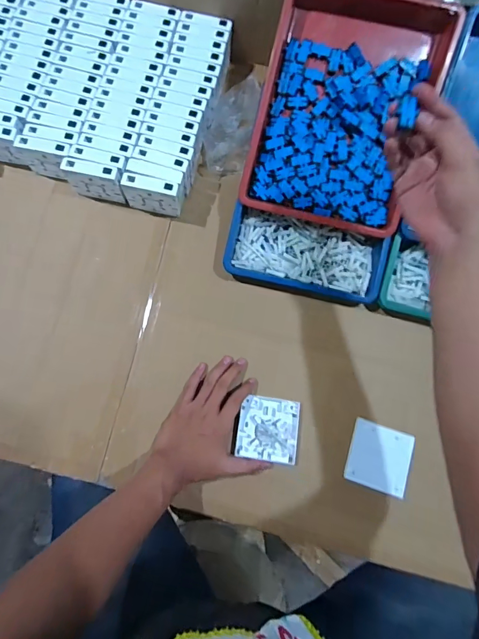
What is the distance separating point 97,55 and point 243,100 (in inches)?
9.58

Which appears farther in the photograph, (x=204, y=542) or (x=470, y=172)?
(x=204, y=542)

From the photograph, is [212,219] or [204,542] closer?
[212,219]

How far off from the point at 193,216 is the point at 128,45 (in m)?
0.290

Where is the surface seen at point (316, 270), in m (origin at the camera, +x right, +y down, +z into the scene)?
(0.118, -0.079, 0.625)

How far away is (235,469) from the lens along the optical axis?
572 mm

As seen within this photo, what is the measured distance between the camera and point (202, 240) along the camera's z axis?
64.1 cm

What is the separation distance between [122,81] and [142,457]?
0.578 m

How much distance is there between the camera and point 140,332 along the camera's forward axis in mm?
620

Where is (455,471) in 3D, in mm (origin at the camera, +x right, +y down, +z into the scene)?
(209, 147, 422)

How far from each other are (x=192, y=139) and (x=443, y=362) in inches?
17.57

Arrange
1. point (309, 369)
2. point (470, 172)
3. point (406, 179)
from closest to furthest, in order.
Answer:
point (470, 172)
point (406, 179)
point (309, 369)

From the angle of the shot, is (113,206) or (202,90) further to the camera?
(113,206)

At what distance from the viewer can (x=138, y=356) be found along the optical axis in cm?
61.2

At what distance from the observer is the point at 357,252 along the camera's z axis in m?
0.629

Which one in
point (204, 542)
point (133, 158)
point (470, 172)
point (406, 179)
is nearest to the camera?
point (470, 172)

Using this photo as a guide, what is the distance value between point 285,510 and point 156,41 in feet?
2.427

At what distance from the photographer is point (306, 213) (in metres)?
0.605

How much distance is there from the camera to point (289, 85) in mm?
559

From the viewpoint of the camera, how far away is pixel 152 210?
24.87 inches

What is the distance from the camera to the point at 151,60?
22.90 inches

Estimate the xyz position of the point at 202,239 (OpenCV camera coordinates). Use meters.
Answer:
(-0.063, -0.135, 0.642)

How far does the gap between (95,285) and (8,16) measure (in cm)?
46.4
